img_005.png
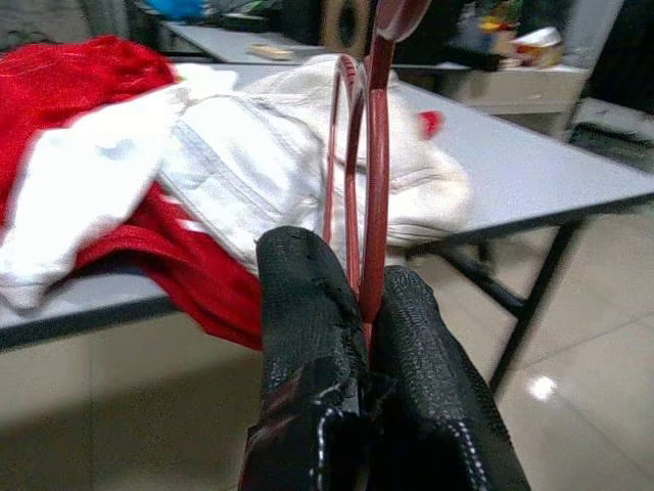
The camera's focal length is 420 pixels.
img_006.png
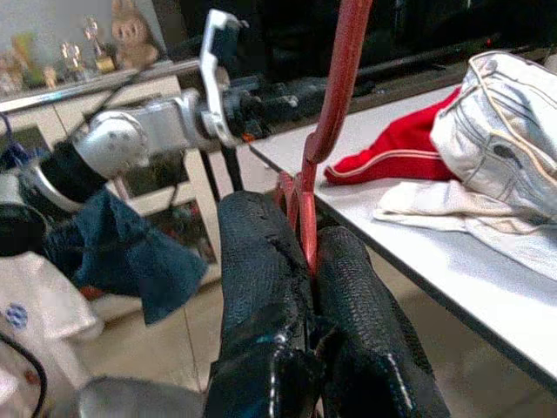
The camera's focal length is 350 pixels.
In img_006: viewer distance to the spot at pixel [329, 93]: 66 millimeters
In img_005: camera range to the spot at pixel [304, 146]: 296 millimeters
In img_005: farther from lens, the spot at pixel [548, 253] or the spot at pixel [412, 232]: the spot at pixel [548, 253]
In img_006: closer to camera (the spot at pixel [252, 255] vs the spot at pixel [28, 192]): the spot at pixel [252, 255]
